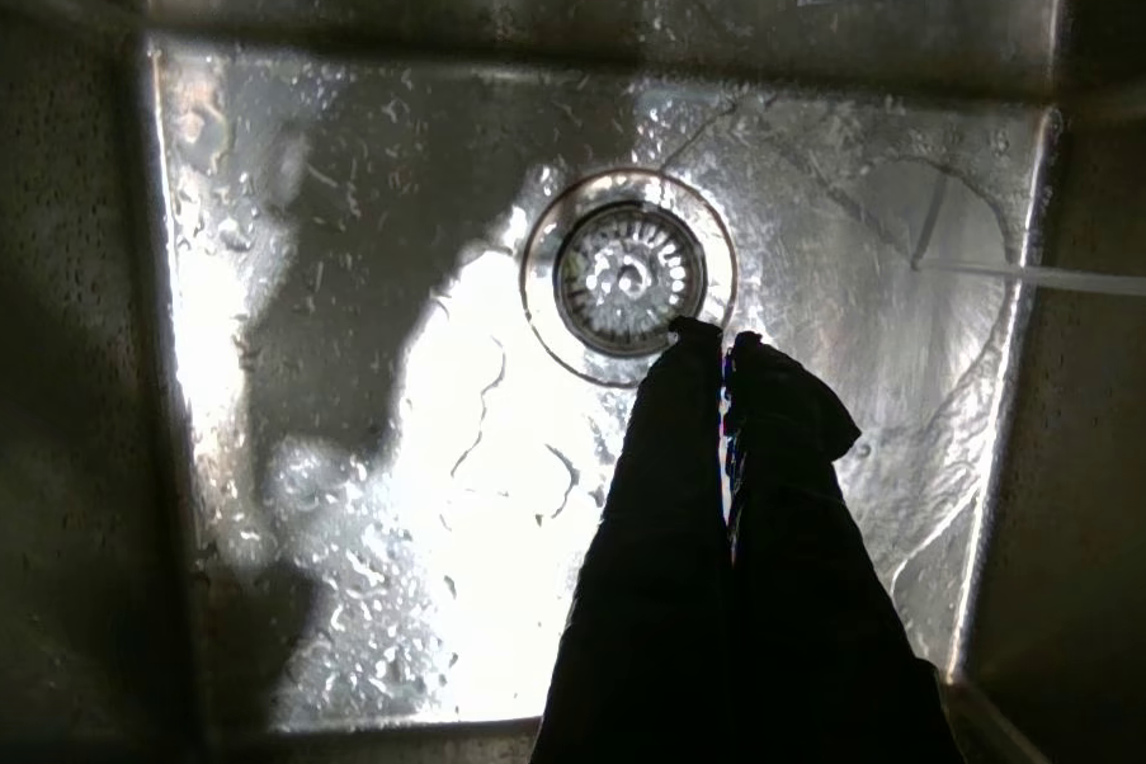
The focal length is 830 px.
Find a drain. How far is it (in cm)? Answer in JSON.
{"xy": [631, 263], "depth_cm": 43.3}
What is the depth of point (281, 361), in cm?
41.0
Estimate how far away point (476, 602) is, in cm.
47.4
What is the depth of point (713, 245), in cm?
43.9
